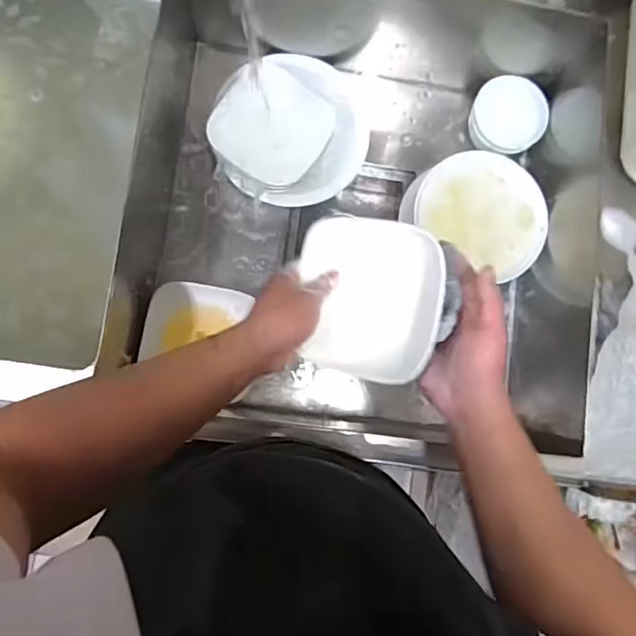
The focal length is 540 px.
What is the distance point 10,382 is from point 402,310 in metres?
0.41

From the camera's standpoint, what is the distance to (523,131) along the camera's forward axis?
79.4 cm

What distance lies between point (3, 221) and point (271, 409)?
420 millimetres

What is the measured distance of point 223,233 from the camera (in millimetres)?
792

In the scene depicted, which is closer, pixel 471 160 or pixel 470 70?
pixel 471 160

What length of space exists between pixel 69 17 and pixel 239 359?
579mm

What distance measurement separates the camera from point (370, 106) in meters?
0.84

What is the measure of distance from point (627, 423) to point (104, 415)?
553 millimetres

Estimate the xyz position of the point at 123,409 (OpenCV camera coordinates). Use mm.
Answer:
(-138, 65, 380)

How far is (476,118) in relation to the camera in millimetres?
809

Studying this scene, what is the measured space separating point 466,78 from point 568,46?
0.505 feet

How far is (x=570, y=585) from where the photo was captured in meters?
0.40

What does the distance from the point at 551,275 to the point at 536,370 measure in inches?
5.36

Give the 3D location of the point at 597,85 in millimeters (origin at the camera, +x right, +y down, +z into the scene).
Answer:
(354, -295, 678)

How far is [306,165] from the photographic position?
730 millimetres

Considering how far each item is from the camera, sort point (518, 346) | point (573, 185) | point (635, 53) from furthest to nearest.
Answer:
point (518, 346) → point (573, 185) → point (635, 53)

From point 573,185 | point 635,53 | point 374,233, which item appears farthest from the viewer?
point 573,185

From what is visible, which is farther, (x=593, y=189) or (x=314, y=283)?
(x=593, y=189)

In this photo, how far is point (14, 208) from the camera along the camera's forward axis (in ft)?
2.17

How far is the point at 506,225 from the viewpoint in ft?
2.48

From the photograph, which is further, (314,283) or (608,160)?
(608,160)

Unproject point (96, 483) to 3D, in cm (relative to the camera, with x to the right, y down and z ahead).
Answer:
(-15.5, 11.6, 37.5)

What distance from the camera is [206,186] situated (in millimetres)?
798
